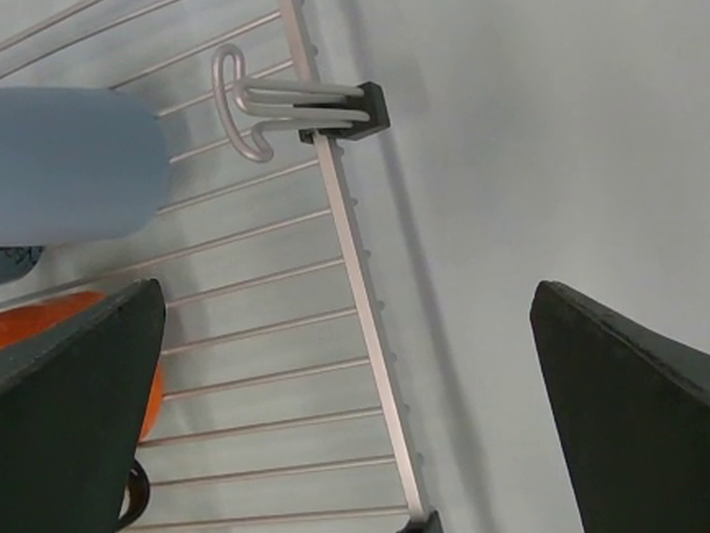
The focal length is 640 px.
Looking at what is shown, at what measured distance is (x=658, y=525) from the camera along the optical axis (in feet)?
0.30

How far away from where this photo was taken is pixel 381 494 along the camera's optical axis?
35.1cm

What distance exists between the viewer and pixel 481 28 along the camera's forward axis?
299mm

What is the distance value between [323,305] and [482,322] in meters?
0.09

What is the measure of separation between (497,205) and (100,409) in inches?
9.10

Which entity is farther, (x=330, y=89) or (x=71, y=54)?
(x=71, y=54)

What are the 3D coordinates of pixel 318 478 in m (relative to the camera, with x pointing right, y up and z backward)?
(-0.020, -0.117, -0.364)

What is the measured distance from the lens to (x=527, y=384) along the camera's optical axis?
0.32 m

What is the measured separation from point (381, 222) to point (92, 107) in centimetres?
14.8

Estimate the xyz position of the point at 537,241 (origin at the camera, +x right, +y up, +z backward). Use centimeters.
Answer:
(8.6, 1.2, -30.4)

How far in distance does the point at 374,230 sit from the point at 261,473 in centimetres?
15.6

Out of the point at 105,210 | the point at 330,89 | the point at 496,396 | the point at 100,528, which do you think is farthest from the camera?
the point at 496,396

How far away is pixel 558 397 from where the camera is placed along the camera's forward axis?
13.6 cm

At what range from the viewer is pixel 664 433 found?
0.09 m

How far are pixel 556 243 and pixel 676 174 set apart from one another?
0.195 ft

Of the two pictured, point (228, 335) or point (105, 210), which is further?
point (228, 335)

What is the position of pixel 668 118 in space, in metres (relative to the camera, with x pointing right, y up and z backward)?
(0.137, 0.065, -0.277)

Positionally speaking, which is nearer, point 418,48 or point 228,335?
point 418,48

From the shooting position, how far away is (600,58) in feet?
0.93

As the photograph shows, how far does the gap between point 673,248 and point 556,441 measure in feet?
0.35

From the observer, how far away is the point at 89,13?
1.241 feet

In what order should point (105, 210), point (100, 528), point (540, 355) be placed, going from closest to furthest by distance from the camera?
point (100, 528) < point (540, 355) < point (105, 210)

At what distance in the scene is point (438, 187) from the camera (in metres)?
0.32
